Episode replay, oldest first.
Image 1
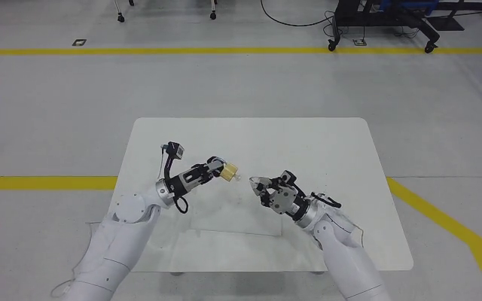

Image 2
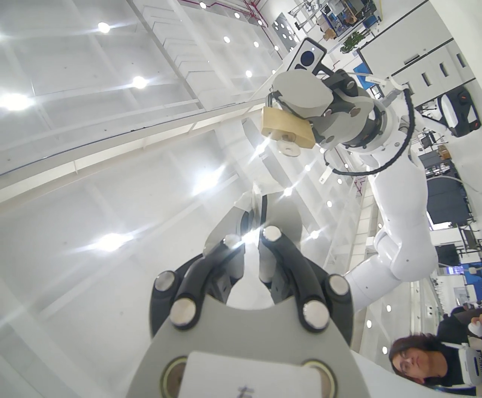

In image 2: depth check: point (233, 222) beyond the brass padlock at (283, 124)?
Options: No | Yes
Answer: No
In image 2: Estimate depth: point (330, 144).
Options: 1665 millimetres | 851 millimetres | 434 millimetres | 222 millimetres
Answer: 222 millimetres
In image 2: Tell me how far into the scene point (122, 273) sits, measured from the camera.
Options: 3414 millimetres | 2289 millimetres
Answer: 2289 millimetres
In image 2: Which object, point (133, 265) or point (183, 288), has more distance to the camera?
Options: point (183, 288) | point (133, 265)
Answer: point (133, 265)
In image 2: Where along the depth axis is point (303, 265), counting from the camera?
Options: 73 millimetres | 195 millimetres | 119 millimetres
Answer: 73 millimetres
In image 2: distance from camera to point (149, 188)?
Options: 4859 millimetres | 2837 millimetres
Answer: 2837 millimetres
